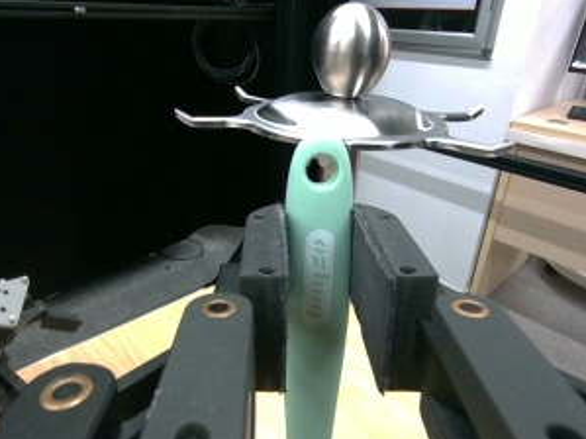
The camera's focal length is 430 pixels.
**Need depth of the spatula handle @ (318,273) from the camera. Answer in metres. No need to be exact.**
0.11 m

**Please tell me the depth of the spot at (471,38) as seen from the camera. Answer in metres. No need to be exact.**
1.37 m

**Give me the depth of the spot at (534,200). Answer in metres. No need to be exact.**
1.39 m

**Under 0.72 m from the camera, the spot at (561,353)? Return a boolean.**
false

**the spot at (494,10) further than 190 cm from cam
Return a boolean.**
false

